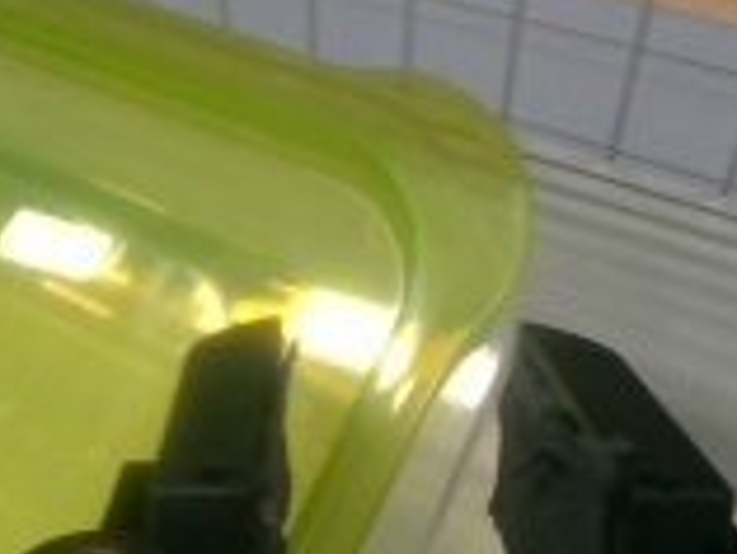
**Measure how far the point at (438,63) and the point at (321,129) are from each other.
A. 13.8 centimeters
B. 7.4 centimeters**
A.

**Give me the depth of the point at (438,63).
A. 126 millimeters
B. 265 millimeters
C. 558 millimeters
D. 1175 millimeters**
B.

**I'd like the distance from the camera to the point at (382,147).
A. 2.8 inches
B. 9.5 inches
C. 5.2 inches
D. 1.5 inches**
C.

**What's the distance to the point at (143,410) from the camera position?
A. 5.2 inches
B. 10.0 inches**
A.

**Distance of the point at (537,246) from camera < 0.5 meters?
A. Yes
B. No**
A.

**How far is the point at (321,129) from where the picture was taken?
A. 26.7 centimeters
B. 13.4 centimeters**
B.

